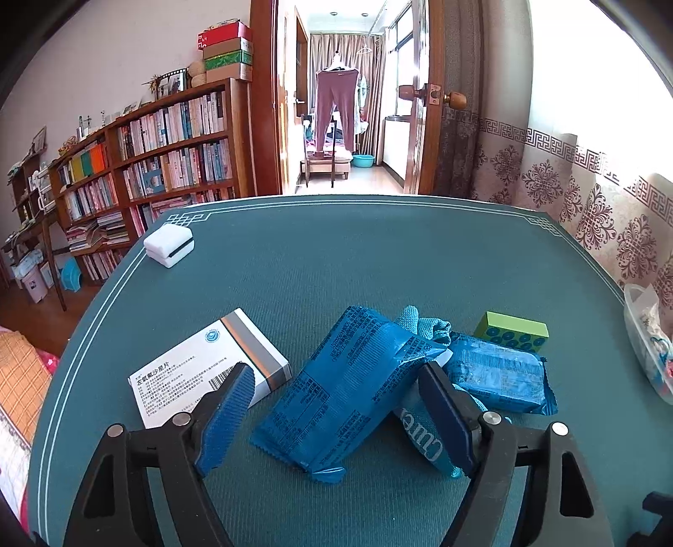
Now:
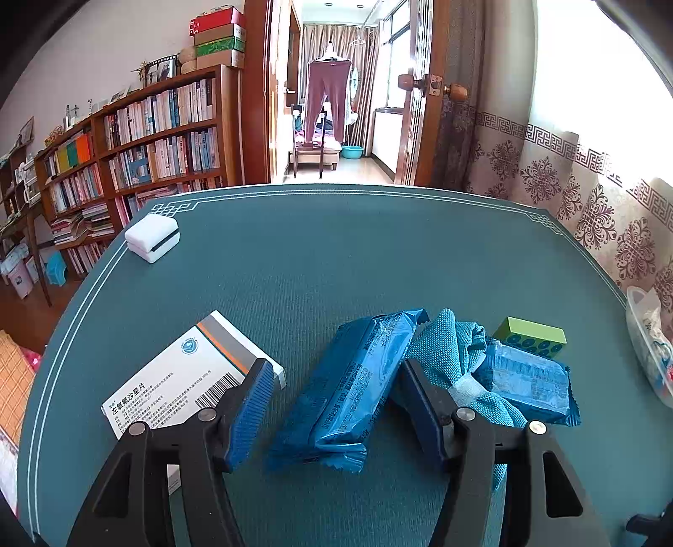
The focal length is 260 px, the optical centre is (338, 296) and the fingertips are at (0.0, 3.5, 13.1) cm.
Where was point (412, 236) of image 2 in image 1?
[410, 241]
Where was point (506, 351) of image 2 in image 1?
[475, 345]
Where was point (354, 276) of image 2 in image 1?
[356, 278]
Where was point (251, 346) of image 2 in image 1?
[263, 339]
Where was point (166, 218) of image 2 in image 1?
[181, 227]
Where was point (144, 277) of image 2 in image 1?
[162, 280]
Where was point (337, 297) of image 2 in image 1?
[342, 297]
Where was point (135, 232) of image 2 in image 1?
[152, 240]
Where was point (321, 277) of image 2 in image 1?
[327, 279]
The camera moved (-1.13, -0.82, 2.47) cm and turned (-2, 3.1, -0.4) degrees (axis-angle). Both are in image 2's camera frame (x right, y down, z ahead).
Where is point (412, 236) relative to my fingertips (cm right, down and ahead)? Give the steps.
Same point in image 1: (410, 241)
Lens distortion: small
Corrected for the turn = (410, 241) rotated by (2, -3.1, 0.4) degrees = (396, 233)
Disparity in x = 396 - 412 = -16 px
Pixels from centre = 396 - 338 = 58 px
Depth = (focal length * move right - pixels from centre * move ahead) / disparity = (260 * (-1.13) - 58 * 2.47) / (-16) = (-293.8 - 143.26) / (-16) = -437.06 / (-16) = 27.3 cm
Right of the camera ≈ 8.1 cm
Down from the camera ≈ -6.6 cm
From the fingertips = (right, down, depth) - fingertips = (8.1, -6.6, 27.3) - (0.0, 3.5, 13.1) = (8.1, -10.1, 14.2) cm
Between the fingers? no
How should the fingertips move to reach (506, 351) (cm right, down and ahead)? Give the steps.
Same point in image 1: (475, 345)
Lens distortion: too large to triangulate
Depth by eye ≈ 13.9 cm
Right of the camera ≈ 10.8 cm
Down from the camera ≈ 3.6 cm
From the fingertips = (right, down, depth) - fingertips = (10.8, 3.6, 13.9) - (0.0, 3.5, 13.1) = (10.8, 0.1, 0.8) cm
Between the fingers? no
